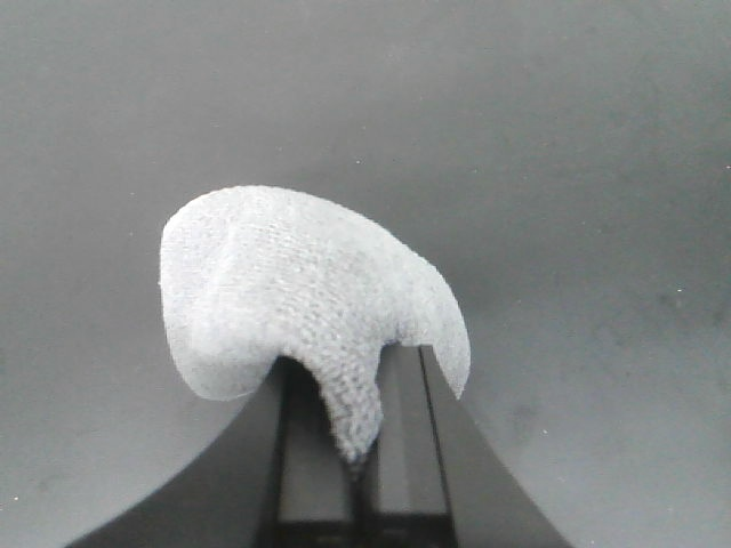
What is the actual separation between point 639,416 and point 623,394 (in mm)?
13

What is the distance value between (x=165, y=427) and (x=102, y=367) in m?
0.049

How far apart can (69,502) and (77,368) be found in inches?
2.67

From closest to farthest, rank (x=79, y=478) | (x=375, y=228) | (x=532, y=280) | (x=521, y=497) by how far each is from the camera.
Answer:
(x=521, y=497) < (x=375, y=228) < (x=79, y=478) < (x=532, y=280)

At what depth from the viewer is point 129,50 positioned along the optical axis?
1.212 feet

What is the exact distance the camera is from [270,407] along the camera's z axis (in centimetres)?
9.7

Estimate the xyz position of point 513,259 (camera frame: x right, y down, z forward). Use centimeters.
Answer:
(9.5, 0.6, 33.3)

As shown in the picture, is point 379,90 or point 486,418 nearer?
point 486,418

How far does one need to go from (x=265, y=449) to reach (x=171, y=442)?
0.241 meters

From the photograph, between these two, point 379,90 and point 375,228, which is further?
point 379,90

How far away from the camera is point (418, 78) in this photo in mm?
368

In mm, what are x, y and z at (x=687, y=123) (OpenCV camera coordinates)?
(215, -81, 362)

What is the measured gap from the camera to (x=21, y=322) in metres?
0.315

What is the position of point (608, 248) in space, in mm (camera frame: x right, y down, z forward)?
(152, -1, 336)

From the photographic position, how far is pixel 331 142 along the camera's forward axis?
0.353 m

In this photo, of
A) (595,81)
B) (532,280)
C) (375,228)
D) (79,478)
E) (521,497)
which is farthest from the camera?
(595,81)

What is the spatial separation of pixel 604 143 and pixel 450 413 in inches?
12.24

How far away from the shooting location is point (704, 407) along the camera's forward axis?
1.019ft

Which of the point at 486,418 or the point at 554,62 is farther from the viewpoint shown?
the point at 554,62

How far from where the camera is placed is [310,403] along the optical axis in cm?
10.0

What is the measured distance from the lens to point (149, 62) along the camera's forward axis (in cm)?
36.7

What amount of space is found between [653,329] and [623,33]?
0.660ft

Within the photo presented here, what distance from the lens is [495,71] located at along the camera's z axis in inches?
14.59
